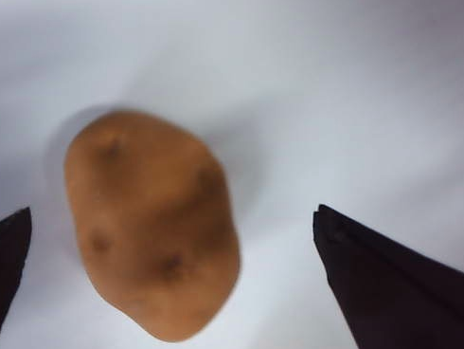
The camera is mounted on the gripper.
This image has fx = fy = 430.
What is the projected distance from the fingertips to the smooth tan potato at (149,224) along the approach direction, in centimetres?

Roughly 2.2cm ahead of the tips.

